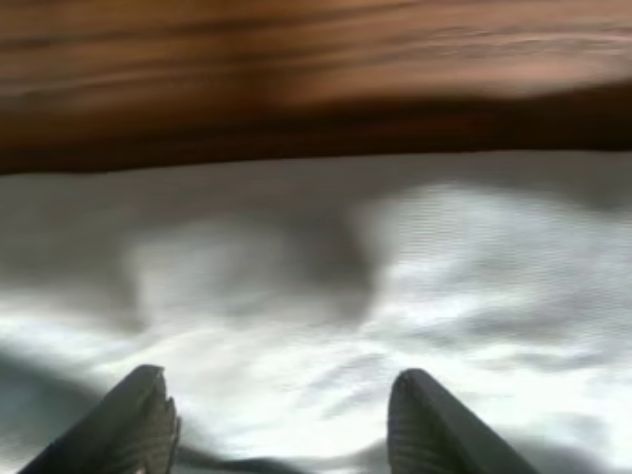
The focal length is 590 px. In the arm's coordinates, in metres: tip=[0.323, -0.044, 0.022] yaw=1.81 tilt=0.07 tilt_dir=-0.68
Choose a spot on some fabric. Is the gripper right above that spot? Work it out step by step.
Fabric: pixel (620, 292)
Where the gripper would land: (280, 338)
Gap right in the image ≈ 0.057 m
Gap up in the image ≈ 0.013 m
Image right, in the arm's axes = (cos(yaw), sin(yaw)) = (cos(1.81), sin(1.81)) = (-0.237, 0.972)
Image up, in the arm's axes = (-sin(yaw), cos(yaw)) = (-0.972, -0.237)
Move = gap right × image right + gap up × image up = 0.057 × (-0.237, 0.972) + 0.013 × (-0.972, -0.237) = (-0.026, 0.052) m
Goal = tip + move = (0.323, -0.044) + (-0.026, 0.052) = (0.297, 0.008) m
Length of the move = √((-0.026)² + 0.052²) = 0.058 m
Lined up (within 0.02 m)? 0.058 ≥ 0.02, so no
